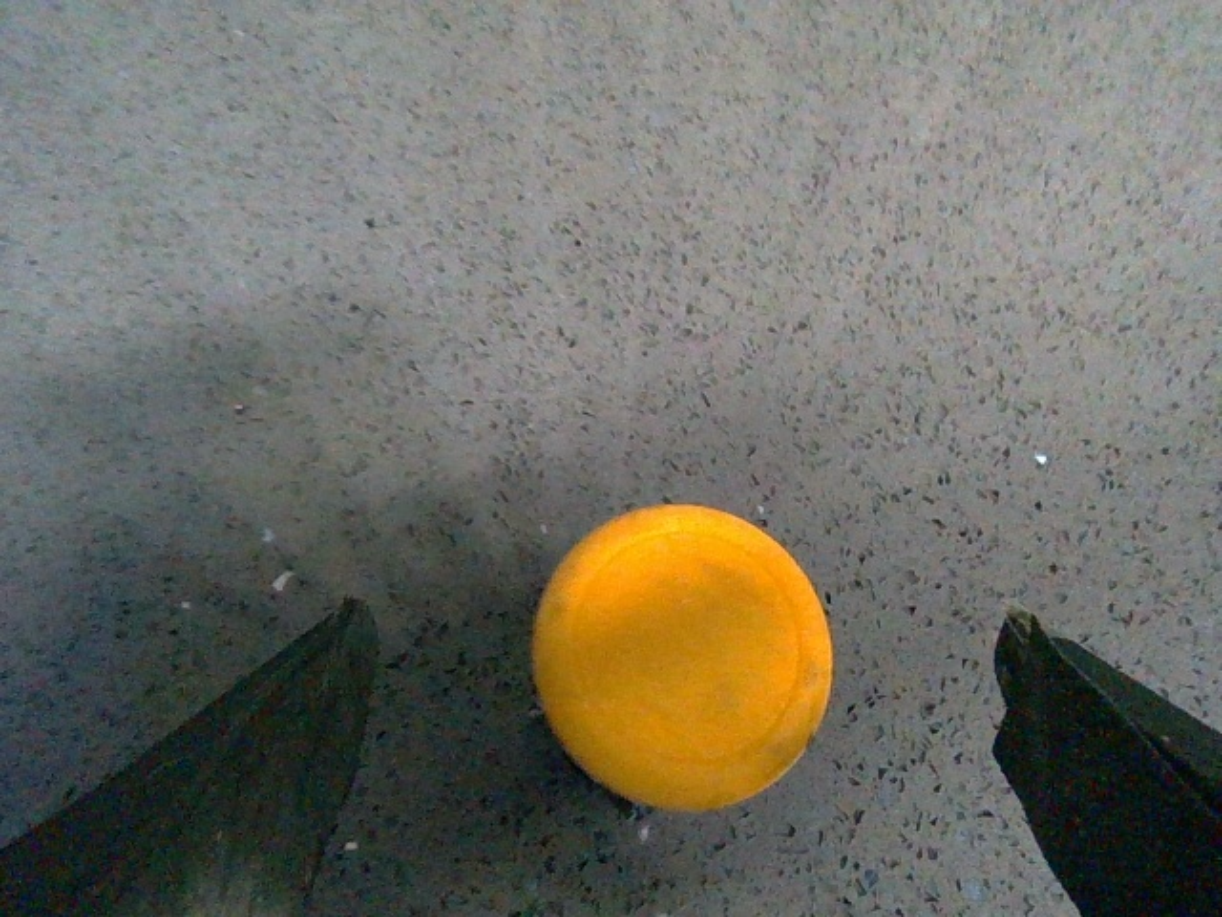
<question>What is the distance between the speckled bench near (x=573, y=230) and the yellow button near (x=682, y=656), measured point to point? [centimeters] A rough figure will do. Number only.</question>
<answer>15</answer>
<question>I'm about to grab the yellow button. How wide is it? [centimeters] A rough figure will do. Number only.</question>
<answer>4</answer>
